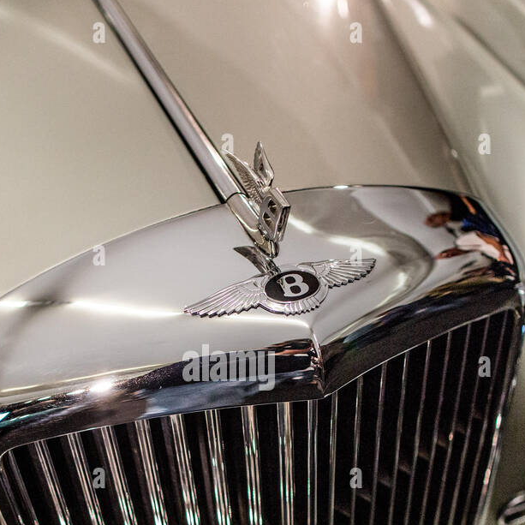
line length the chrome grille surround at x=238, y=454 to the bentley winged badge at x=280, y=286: 0.145 meters.
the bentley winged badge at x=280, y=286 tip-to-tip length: 0.149 meters.
